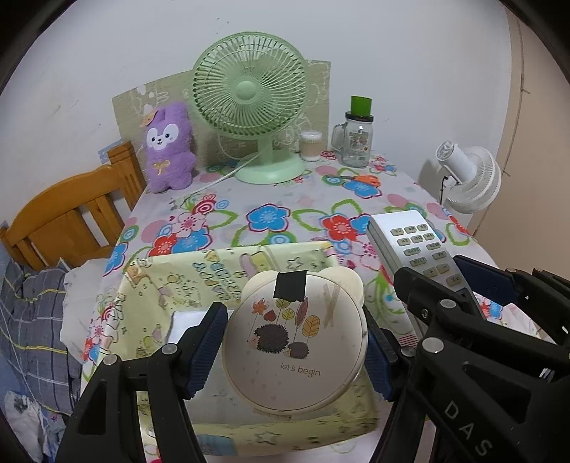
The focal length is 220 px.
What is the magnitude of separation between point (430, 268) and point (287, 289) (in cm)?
8.6

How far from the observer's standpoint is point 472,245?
0.313 meters

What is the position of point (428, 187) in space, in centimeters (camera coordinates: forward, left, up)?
(80.9, -63.3, 27.6)

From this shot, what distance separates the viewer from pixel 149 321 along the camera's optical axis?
17.3cm

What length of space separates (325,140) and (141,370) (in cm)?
67.0

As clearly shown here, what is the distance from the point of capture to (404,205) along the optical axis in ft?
1.313

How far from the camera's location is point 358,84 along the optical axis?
0.481 meters

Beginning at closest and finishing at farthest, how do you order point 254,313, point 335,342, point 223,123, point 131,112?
point 335,342 → point 254,313 → point 223,123 → point 131,112

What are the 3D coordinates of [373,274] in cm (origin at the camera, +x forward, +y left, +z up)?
(28.2, -11.7, -3.5)

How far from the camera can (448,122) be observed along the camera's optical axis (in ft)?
1.939

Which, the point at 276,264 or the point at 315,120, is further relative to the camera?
the point at 315,120

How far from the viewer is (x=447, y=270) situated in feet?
0.357

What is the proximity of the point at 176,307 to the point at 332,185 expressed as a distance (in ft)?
1.258

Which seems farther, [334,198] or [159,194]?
[159,194]

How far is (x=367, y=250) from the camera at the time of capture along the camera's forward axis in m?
0.315

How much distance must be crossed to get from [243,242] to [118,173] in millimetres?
456

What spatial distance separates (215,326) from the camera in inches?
3.84
